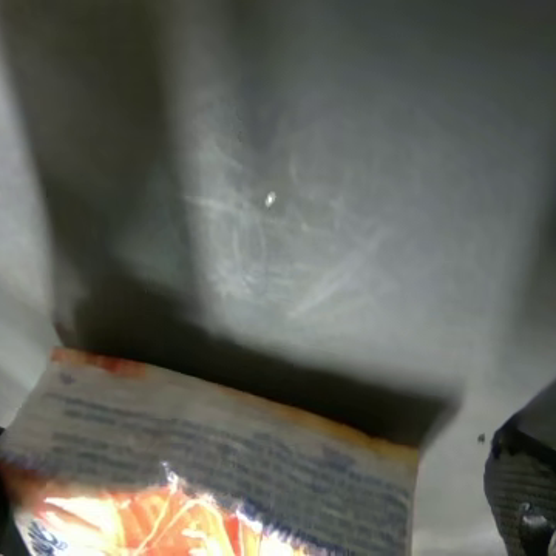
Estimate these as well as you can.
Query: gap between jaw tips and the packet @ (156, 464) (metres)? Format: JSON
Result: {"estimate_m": 0.019}
